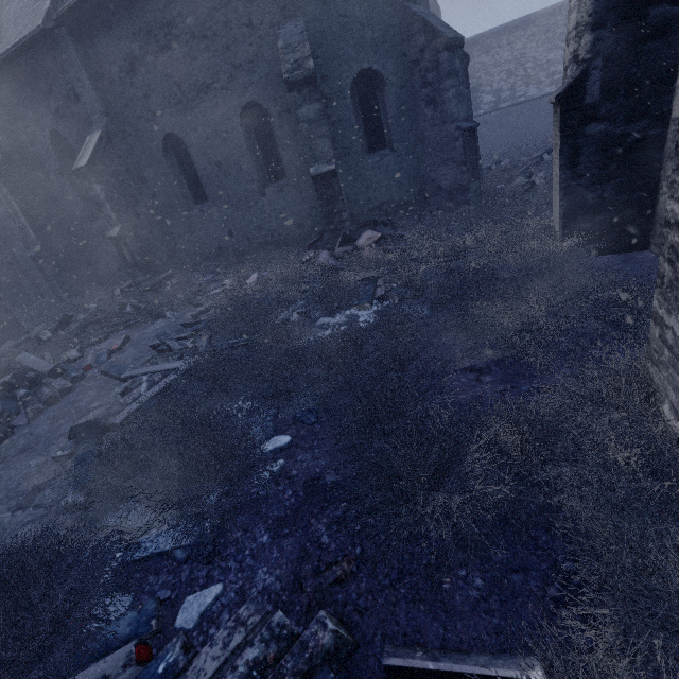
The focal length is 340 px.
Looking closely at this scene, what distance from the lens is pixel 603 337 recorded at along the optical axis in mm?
3236

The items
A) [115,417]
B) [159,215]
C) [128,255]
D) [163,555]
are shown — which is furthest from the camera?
[159,215]

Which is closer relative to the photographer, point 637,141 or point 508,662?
point 508,662

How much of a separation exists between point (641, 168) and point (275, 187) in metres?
7.90

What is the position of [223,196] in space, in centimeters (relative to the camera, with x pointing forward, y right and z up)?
(1019, -349, 428)

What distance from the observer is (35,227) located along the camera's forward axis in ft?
38.4

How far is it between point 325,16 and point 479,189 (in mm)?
5516

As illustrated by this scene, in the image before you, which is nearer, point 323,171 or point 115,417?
point 115,417

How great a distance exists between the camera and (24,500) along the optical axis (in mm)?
3426

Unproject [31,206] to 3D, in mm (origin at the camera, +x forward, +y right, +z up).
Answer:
(11617, -10546, 4556)

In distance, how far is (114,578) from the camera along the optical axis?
2326 millimetres

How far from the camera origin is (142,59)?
8.94 m

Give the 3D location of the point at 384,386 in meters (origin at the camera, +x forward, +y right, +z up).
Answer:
(3.02, 0.40, -0.42)

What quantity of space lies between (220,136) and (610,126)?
8.80 m

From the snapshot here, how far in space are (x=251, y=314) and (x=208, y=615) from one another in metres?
4.46

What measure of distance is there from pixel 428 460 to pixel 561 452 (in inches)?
32.1

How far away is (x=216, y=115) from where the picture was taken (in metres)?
9.02

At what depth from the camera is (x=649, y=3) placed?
384 cm

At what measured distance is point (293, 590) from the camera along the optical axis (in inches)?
84.1

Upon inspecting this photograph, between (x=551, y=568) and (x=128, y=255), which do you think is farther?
(x=128, y=255)

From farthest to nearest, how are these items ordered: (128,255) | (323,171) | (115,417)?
(128,255) > (323,171) > (115,417)

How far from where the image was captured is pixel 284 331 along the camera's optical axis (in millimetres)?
4961

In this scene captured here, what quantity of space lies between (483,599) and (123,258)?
12053mm
